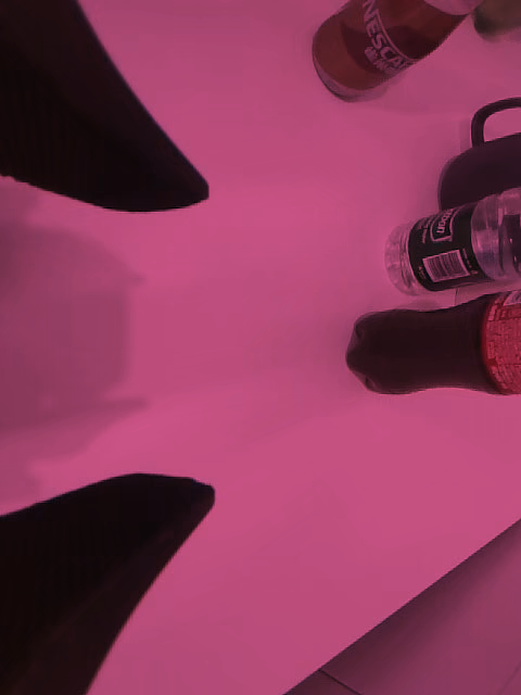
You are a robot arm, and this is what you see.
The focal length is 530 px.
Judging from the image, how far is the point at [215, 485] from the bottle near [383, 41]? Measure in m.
Approximately 0.277 m
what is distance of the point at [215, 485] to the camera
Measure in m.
Approximately 0.294 m
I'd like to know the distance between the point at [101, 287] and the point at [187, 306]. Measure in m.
Approximately 0.047 m
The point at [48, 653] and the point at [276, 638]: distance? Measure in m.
Approximately 0.283 m
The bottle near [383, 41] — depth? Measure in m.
Approximately 0.321 m
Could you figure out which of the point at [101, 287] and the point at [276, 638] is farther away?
The point at [276, 638]
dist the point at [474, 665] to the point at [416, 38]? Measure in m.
Approximately 0.418 m
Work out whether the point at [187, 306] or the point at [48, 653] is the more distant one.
The point at [187, 306]
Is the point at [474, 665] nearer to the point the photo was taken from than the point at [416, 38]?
No
